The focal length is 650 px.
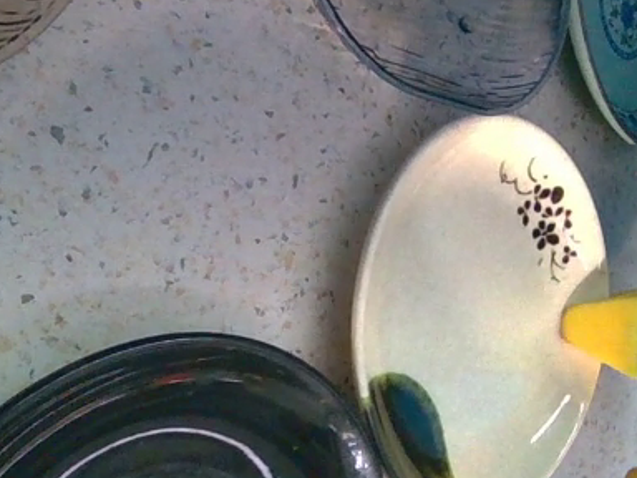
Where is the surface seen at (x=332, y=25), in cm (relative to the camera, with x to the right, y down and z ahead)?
(0.4, -6.4, 19.7)

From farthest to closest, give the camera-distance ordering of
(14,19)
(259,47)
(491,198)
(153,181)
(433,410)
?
(491,198), (433,410), (259,47), (153,181), (14,19)

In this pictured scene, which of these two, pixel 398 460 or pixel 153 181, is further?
pixel 398 460

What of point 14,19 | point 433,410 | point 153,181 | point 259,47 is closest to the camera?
point 14,19

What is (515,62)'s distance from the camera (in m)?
0.272

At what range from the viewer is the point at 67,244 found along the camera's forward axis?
15.5cm

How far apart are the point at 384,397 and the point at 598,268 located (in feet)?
0.430

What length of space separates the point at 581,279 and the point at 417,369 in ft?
0.335

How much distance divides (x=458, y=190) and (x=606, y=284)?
3.79 inches

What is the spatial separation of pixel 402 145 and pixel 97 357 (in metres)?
0.131

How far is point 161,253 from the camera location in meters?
0.171

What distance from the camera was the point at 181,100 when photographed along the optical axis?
0.175 m

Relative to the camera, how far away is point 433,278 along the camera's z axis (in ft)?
0.798

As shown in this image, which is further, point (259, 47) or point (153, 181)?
point (259, 47)

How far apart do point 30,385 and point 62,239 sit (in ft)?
0.116

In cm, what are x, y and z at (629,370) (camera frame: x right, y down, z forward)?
(12.5, 5.3, 26.1)

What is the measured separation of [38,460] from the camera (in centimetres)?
14.2

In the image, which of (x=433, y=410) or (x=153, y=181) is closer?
(x=153, y=181)

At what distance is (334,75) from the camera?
0.210m

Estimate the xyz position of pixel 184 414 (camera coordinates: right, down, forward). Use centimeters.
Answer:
(-3.5, 4.6, 16.7)

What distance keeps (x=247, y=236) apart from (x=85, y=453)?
0.074m

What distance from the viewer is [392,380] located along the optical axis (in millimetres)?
228

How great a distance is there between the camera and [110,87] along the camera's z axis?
0.162 m
